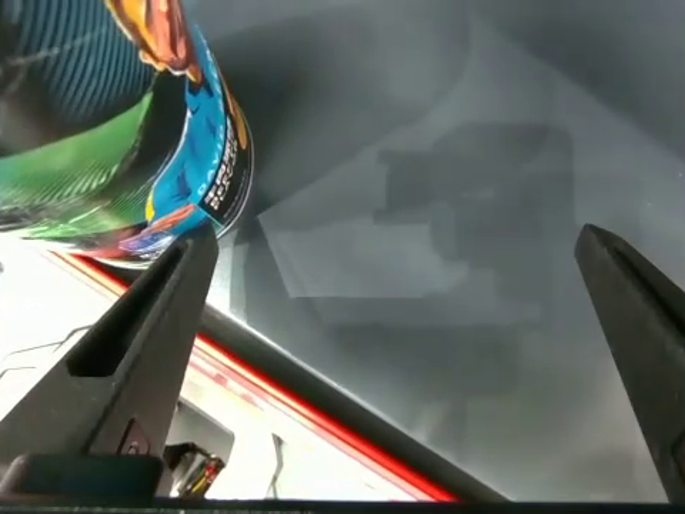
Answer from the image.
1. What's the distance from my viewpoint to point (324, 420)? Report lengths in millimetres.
149
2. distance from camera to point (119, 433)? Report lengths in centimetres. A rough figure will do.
7
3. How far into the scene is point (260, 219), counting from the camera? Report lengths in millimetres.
152
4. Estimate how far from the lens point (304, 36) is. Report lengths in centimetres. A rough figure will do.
16
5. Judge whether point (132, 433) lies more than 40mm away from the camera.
yes
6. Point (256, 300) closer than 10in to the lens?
yes
